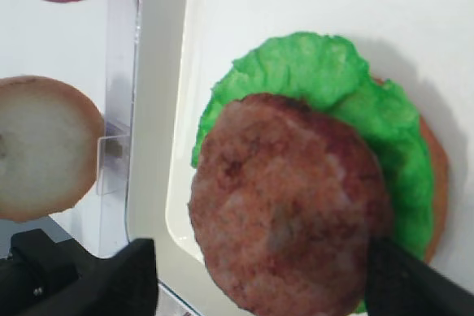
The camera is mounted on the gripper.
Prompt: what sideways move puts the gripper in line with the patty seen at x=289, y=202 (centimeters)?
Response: Right: 1.0 centimeters.

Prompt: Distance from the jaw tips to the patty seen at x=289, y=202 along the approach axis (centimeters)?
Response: About 2.3 centimeters.

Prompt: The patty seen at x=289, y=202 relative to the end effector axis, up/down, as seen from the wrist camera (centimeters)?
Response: Up: 1.0 centimeters.

